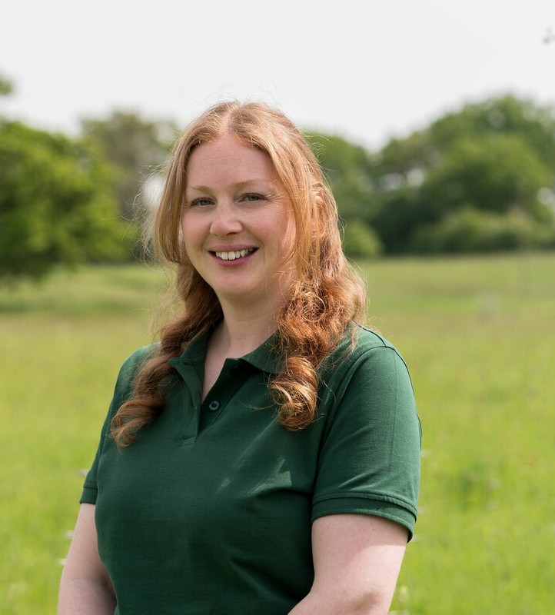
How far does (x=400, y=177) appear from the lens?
79.4 m

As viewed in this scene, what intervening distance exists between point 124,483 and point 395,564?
679 millimetres

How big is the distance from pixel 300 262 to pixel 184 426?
494 millimetres

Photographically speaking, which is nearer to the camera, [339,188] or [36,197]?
[36,197]

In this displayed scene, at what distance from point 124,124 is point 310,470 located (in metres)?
60.1

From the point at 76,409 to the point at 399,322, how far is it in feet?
43.6

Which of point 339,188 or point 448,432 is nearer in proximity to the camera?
point 448,432

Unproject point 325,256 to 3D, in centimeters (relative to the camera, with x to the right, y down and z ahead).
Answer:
(13, -13, 221)

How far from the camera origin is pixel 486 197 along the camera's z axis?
7038cm

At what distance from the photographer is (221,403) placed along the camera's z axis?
6.84ft

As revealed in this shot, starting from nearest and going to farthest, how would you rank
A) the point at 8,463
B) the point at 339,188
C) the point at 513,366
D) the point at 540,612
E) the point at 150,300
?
the point at 150,300
the point at 540,612
the point at 8,463
the point at 513,366
the point at 339,188

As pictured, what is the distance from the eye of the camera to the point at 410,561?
15.3 ft

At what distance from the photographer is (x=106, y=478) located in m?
2.16

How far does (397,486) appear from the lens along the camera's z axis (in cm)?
180

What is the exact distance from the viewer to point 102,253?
1268 inches

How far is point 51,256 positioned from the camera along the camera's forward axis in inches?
1252

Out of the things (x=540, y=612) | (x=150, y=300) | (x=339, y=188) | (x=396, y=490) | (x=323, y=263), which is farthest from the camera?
(x=339, y=188)

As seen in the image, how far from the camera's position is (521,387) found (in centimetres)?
988

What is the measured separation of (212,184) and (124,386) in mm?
654

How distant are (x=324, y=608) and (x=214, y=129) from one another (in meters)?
1.16

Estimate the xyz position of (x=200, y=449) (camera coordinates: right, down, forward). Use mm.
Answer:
(-180, 331, 1981)

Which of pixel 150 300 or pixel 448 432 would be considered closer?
pixel 150 300

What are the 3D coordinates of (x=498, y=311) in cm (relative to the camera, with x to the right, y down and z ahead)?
(637, 12, 2448)
